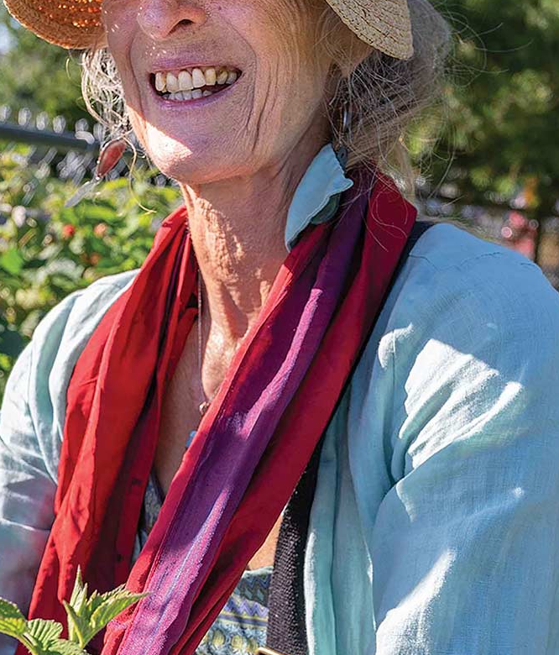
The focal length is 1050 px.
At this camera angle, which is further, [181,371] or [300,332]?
[181,371]

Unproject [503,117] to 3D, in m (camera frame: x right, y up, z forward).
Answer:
(1.14, 1.07, 5.33)

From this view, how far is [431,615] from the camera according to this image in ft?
4.19

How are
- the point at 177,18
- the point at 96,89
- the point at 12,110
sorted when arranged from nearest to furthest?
the point at 177,18 → the point at 96,89 → the point at 12,110

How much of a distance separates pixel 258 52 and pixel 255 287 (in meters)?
0.39

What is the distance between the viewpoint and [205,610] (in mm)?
1387

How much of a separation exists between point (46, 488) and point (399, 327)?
2.33 feet

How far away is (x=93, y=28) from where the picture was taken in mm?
2071

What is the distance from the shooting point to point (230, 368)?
149 centimetres

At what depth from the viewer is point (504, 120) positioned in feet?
17.5

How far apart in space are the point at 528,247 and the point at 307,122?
5.59m

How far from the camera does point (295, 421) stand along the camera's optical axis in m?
1.45

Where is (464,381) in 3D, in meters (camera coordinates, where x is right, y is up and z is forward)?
(0.24, -0.07, 1.37)

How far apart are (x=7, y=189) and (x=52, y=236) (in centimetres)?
23

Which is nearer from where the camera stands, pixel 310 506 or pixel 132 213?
pixel 310 506

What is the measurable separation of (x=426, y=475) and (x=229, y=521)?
265 millimetres

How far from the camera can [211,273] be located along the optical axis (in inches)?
71.1

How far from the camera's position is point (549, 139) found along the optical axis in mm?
5324

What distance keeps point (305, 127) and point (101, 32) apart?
0.59 metres

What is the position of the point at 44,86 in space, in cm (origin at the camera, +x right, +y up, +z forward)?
(-389, 399, 1734)

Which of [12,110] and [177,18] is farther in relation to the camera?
[12,110]

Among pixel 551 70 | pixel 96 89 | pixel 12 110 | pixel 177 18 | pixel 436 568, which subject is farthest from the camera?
pixel 12 110

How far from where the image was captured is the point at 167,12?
1.63m
